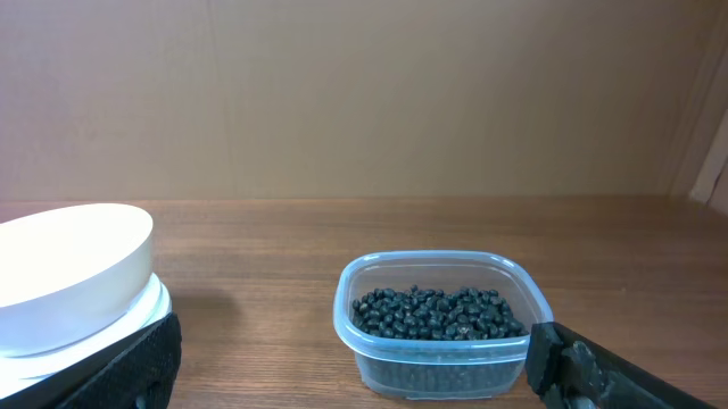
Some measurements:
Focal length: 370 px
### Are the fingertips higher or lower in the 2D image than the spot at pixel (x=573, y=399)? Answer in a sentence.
The fingertips are higher in the 2D image.

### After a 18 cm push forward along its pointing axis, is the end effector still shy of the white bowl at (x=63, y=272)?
Yes

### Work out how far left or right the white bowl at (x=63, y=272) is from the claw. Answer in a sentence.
Lining my fingers up with the white bowl at (x=63, y=272) takes a sideways move of 30.5 cm to the left.

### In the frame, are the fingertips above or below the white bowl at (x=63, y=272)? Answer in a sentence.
In the frame, the fingertips are below the white bowl at (x=63, y=272).

